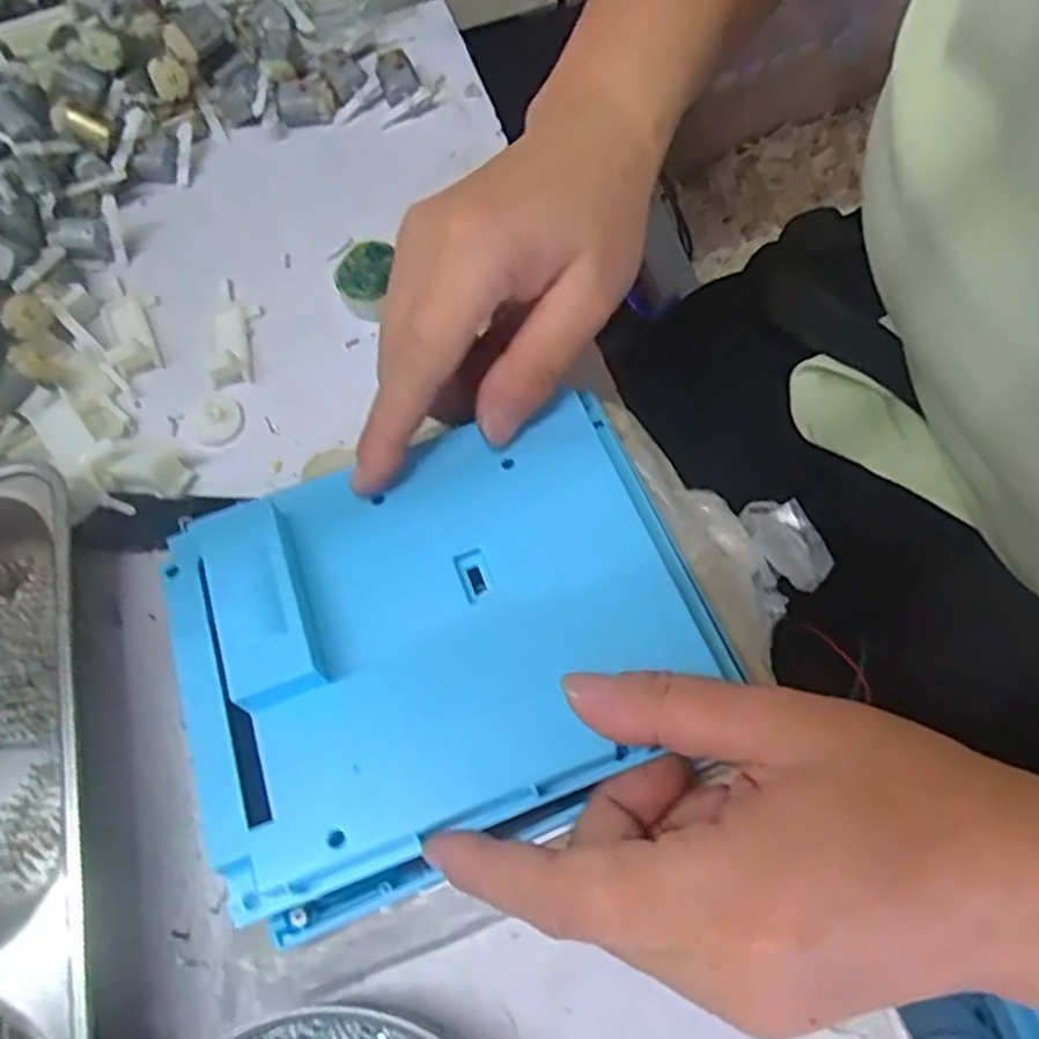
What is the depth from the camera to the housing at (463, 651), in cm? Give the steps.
Edge pixels: (205, 856), (724, 632)
Actual span across the view: about 17.1 cm
Span in the image = sqrt((724 - 205)^2 + (856 - 632)^2) = 565 px
Focal length: about 780 px
Distance from the camera = focal length * actual span / span in the image = 780 * 17.1 / 565 = 23.6 cm
